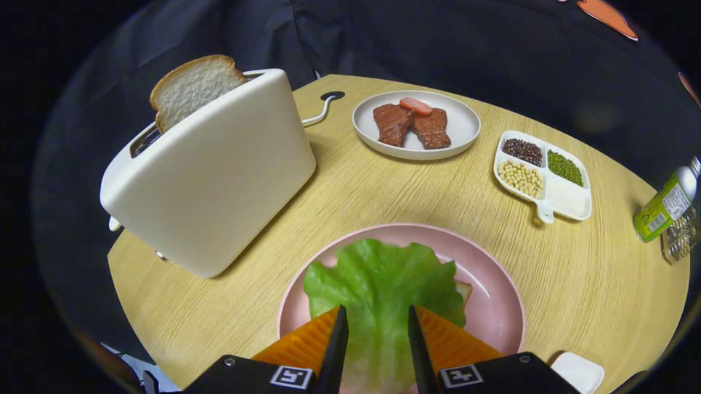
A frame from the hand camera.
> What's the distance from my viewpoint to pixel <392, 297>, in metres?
0.150
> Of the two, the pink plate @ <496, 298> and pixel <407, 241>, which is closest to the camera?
pink plate @ <496, 298>
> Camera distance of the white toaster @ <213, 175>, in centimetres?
17.9
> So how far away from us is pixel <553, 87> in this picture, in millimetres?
339
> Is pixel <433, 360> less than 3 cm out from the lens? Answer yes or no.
no
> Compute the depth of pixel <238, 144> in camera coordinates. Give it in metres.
0.188
